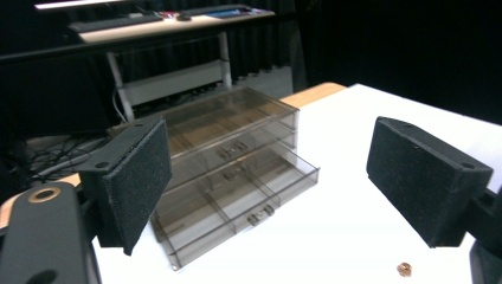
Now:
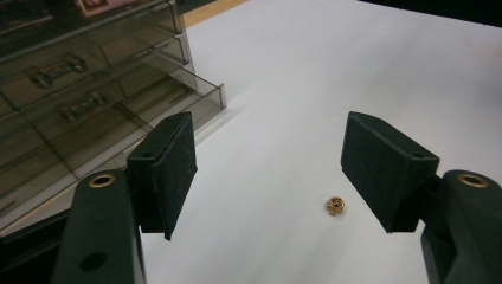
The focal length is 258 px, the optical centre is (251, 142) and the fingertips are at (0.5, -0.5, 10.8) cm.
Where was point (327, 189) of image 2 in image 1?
[398, 256]
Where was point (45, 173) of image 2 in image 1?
[200, 209]
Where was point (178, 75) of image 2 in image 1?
[286, 155]
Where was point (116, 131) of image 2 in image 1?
[242, 188]
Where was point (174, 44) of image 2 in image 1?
[290, 136]
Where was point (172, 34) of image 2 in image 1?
[290, 130]
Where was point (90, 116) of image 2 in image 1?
[238, 177]
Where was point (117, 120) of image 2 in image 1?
[245, 181]
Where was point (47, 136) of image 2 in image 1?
[213, 186]
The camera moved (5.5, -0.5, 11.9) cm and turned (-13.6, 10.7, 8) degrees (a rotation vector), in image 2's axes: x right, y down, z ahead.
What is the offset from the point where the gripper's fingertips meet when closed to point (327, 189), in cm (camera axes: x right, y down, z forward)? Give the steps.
Same point in image 1: (398, 256)
Lens distortion: small
Without the rotation = (398, 256) rotated by (13.6, -10.7, -8) degrees = (341, 168)
Shift in y = 168 − 189 = -21 px
Pixels from centre = 168 − 142 = 26 px
Depth = (focal length × move down − pixels from centre × move ahead) / shift = (258 × (-0.5) − 26 × 11.9) / (-21) = (-129 − 309.4) / (-21) = -438.4 / (-21) = 20.9 cm
Right of the camera = (x − centre x) × depth / focal length = (327 − 251) × 20.9 / 258 = 6.2 cm
Down from the camera = (y − centre y) × depth / focal length = (189 − 142) × 20.9 / 258 = 3.8 cm
From the fingertips = (right, down, depth) − fingertips = (6.2, 3.8, 20.9) − (0.5, -0.5, 10.8) = (5.7, 4.3, 10.1) cm
Between the fingers? no
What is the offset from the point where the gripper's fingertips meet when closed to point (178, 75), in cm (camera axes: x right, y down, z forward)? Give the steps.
Same point in image 1: (286, 155)
Lens distortion: small
Without the rotation = (286, 155) rotated by (13.6, -10.7, -8) degrees = (235, 92)
Shift in x = 235 − 178 = 57 px
Pixels from centre = 235 − 251 = -16 px
Depth = (focal length × move right − pixels from centre × move ahead) / shift = (258 × 5.5 − (-16) × 11.9) / 57 = (1419 − (-190.4)) / 57 = 1609.4 / 57 = 28.2 cm
Right of the camera = (x − centre x) × depth / focal length = (178 − 251) × 28.2 / 258 = -8.0 cm
Down from the camera = (y − centre y) × depth / focal length = (75 − 142) × 28.2 / 258 = -7.3 cm
From the fingertips = (right, down, depth) − fingertips = (-8.0, -7.3, 28.2) − (0.5, -0.5, 10.8) = (-8.5, -6.8, 17.4) cm
Between the fingers? no
